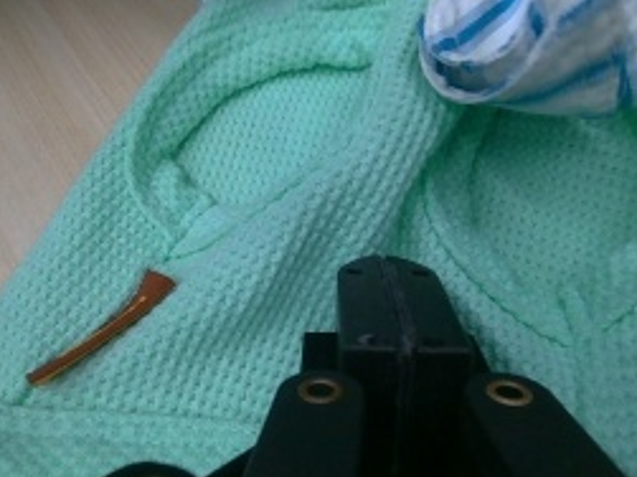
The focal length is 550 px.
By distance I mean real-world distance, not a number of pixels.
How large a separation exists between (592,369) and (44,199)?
13.0 cm

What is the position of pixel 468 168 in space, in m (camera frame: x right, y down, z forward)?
(0.034, -0.016, 0.125)

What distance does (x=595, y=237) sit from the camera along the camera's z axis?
0.097 meters

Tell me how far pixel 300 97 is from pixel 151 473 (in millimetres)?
107

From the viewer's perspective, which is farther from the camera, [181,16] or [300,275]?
[181,16]

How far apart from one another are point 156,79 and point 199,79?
0.011m

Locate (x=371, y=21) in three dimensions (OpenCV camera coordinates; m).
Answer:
(0.014, -0.057, 0.148)

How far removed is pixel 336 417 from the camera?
6.4 cm

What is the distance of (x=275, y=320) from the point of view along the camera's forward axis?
0.314ft

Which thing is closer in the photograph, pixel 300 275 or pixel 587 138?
pixel 300 275

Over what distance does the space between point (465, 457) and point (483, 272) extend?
0.120ft

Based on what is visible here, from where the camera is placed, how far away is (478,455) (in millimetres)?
62

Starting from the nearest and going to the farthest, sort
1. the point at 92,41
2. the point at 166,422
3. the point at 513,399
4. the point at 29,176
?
the point at 513,399 < the point at 166,422 < the point at 29,176 < the point at 92,41

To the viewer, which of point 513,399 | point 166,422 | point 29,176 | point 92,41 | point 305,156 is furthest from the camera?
point 92,41

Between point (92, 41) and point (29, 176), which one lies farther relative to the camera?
point (92, 41)

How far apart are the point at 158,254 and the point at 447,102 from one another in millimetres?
75

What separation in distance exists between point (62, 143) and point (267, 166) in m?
0.058

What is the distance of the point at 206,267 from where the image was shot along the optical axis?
98 millimetres

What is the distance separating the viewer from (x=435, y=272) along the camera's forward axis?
92mm

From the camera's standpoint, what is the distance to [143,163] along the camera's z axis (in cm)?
13.8

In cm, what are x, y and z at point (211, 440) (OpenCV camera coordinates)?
(-1.7, 3.3, 8.8)

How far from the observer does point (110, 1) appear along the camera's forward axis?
17.3cm

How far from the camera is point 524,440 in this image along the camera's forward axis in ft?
0.194
